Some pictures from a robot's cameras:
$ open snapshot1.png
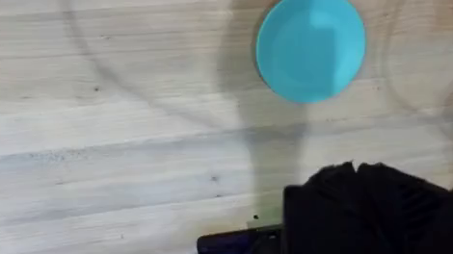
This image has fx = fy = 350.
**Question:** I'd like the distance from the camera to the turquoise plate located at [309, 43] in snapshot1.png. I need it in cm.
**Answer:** 36 cm

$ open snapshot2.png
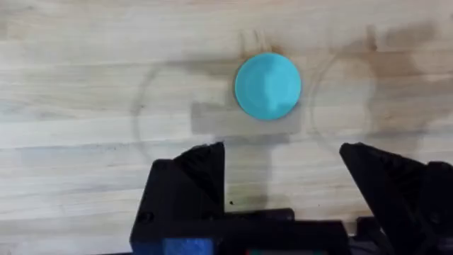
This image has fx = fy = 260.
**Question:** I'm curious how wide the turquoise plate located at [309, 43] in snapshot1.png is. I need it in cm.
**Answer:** 12 cm

